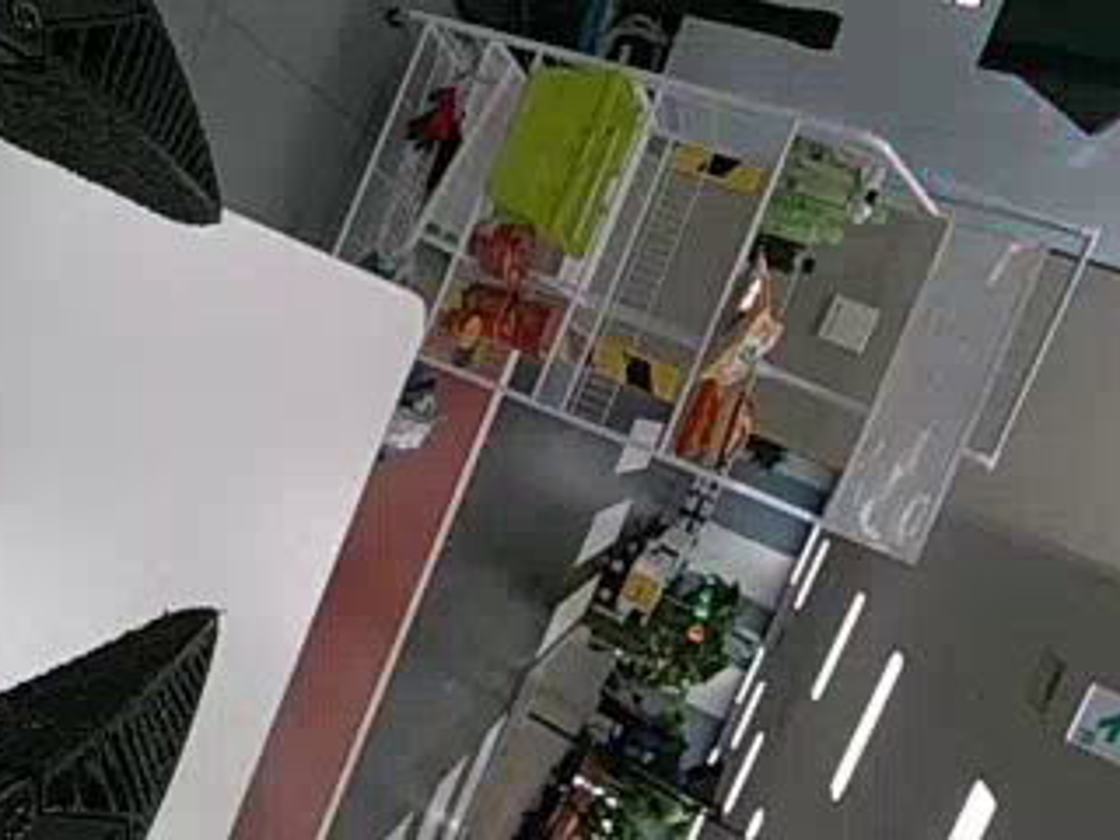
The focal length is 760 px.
> For a two-finger grasp, how wide is the lime-green plastic bin at column 575, row 124? Measure in cm.
25 cm
> Find the distance between the lime-green plastic bin at column 575, row 124 and the camera. Measure in cm.
153 cm
